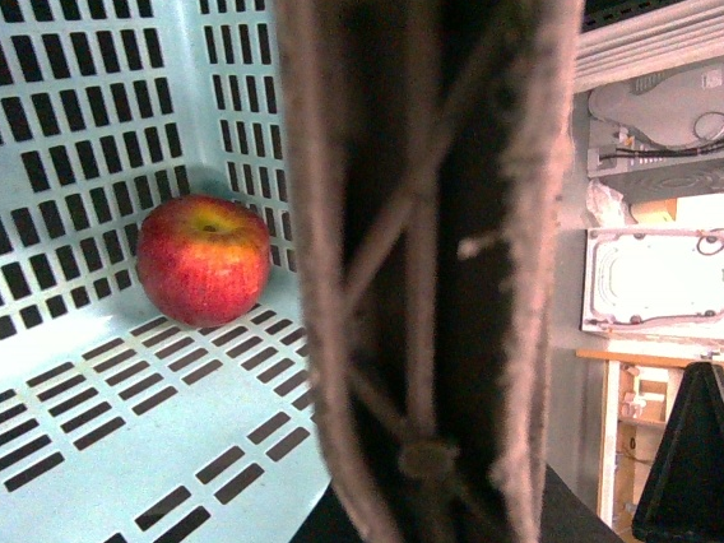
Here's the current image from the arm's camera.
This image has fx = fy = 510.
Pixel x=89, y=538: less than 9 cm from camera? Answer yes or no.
No.

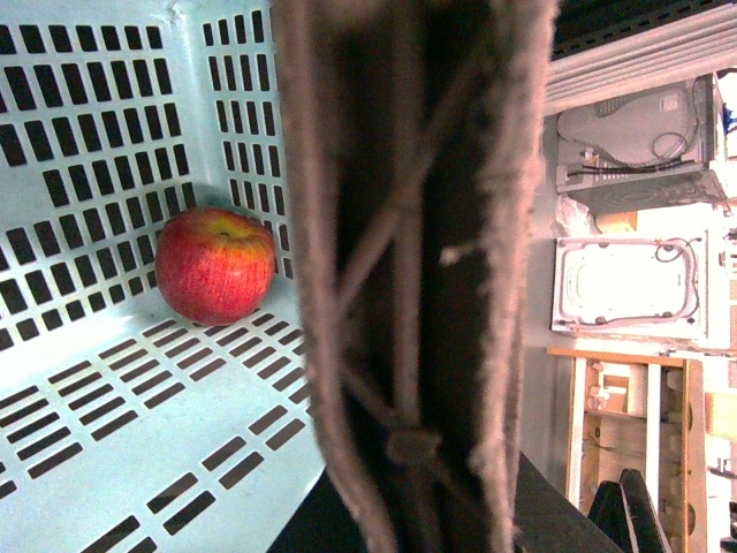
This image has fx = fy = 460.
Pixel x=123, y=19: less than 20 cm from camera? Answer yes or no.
No.

